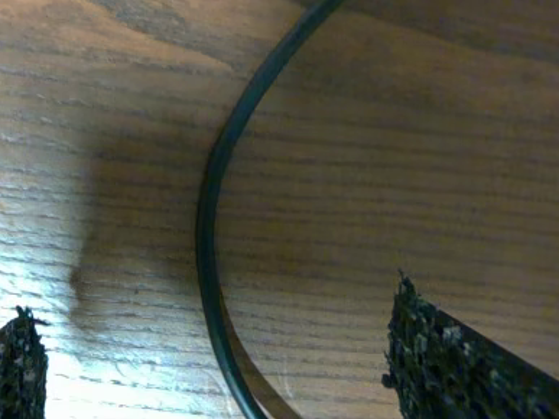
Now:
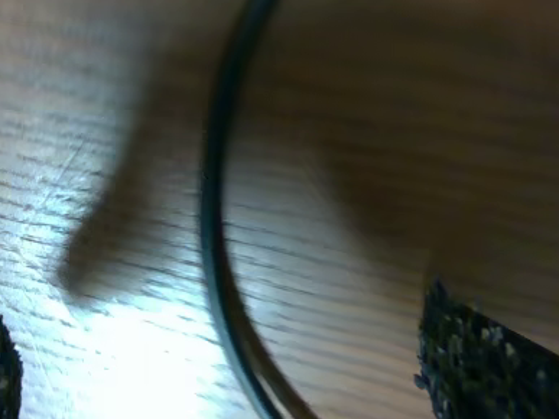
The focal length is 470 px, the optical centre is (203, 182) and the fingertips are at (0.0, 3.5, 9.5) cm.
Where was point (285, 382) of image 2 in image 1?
[275, 397]
